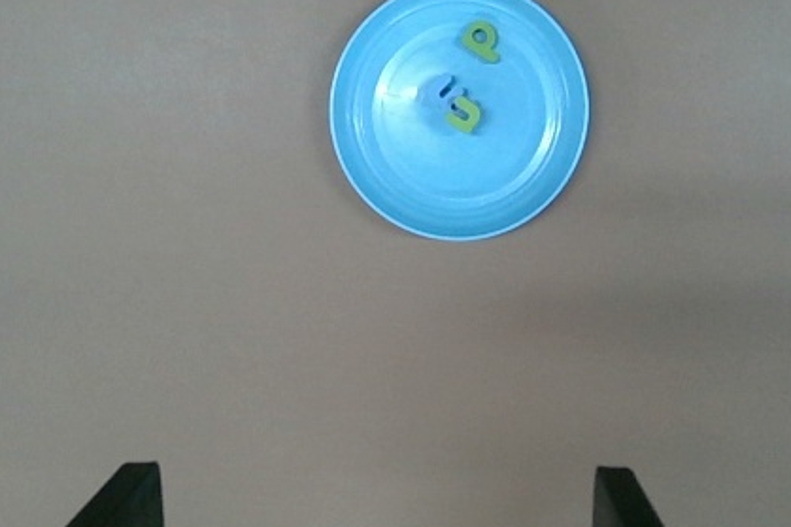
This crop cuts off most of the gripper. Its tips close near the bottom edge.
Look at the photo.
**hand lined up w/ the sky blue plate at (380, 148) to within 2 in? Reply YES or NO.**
NO

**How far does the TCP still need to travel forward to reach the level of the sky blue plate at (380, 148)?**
43.4 cm

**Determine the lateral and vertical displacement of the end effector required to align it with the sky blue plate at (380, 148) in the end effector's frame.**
2.5 cm to the left and 9.1 cm up

